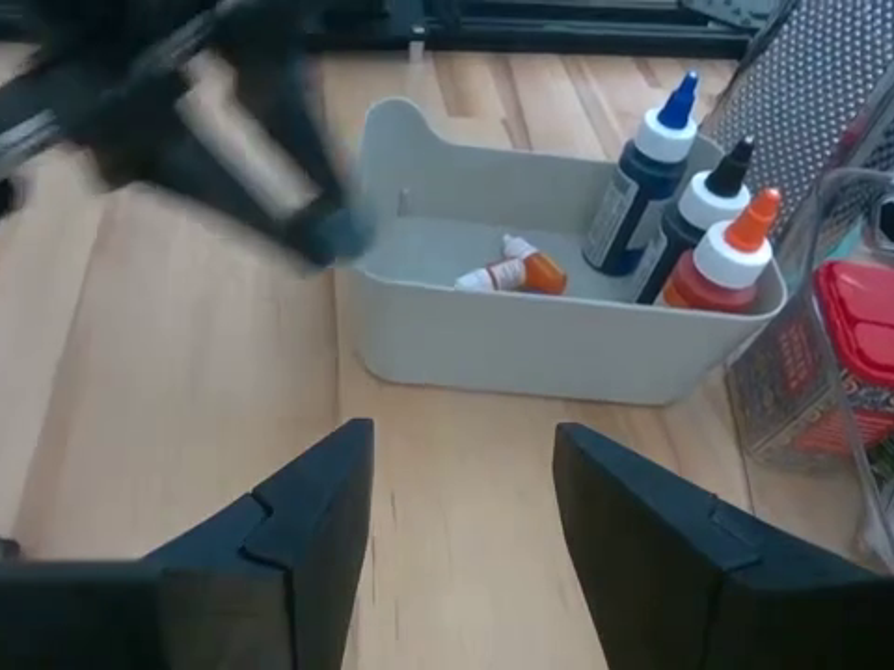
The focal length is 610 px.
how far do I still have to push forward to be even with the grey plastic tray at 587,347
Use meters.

0.156m along the approach axis.

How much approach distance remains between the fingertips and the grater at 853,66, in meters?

0.227m ahead.

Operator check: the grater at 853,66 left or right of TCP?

Right, judging by the image.

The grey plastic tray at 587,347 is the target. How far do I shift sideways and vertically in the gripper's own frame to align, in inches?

The in-plane displacement from the gripper axis to the grey plastic tray at 587,347 amounts to 2.5in right and 1.7in down.

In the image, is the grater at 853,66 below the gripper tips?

No.

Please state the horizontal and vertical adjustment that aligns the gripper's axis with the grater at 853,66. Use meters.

The alignment correction needed for the grater at 853,66 in the gripper's own frame is 0.202m right and 0.078m up.

